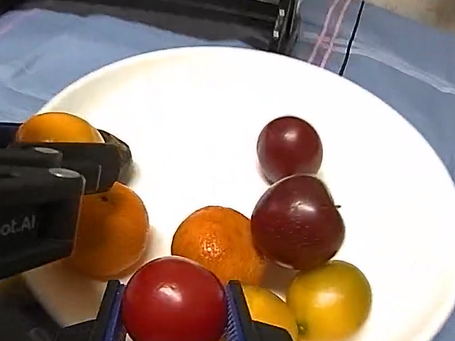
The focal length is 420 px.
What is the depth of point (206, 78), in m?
0.302
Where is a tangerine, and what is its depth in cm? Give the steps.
Location: (219, 245)
Edges: (183, 221), (265, 266)
Span in pixels = √((265 - 183)² + (266 - 221)²) = 94 px
Real span ≈ 4.1 cm
Distance = focal length × real span / span in pixels = 420 × 4.1 / 94 = 18.3 cm
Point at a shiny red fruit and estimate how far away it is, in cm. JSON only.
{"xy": [173, 312], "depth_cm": 10.2}
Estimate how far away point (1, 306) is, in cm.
18.9
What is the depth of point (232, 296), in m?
0.108
